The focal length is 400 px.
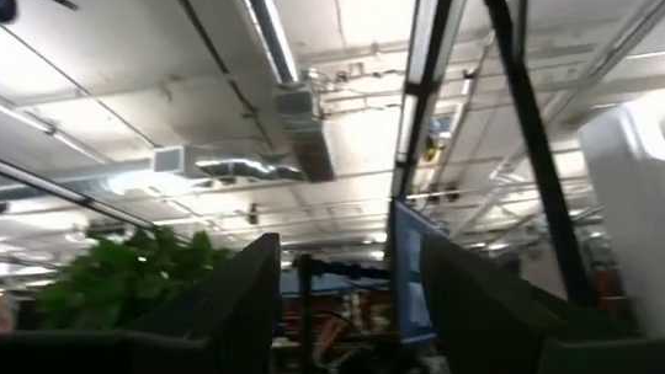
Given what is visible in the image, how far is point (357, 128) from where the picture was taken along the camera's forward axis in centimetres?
362.5

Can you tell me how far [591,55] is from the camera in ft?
10.104

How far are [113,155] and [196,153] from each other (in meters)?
0.750

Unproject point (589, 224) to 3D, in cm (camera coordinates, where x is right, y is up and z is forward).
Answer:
(319.5, -46.6, 508.5)

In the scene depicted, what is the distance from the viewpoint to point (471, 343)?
80mm

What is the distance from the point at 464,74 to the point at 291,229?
3.246 m

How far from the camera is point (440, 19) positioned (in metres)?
1.975

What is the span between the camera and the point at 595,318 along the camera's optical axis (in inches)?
2.51

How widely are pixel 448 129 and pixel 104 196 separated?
3749 mm

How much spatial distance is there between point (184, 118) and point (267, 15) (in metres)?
1.387

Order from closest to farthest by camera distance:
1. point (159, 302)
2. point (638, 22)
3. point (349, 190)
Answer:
point (159, 302) < point (638, 22) < point (349, 190)

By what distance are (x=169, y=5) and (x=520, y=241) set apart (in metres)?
5.386

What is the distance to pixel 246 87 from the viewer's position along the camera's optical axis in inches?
117.45

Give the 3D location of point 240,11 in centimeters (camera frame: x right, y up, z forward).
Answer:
(-55.1, 105.1, 234.3)

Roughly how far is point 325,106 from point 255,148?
2.910 feet

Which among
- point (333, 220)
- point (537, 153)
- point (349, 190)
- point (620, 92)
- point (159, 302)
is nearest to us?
point (159, 302)

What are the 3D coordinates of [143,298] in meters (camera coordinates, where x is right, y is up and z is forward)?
(-0.202, -0.119, 0.418)

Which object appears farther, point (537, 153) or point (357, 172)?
point (357, 172)

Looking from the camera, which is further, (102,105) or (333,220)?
(333,220)

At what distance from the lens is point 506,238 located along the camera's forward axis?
5861mm

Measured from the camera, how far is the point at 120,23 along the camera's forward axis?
2.347 m

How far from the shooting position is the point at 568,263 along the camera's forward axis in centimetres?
73.2

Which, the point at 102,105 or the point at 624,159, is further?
the point at 624,159
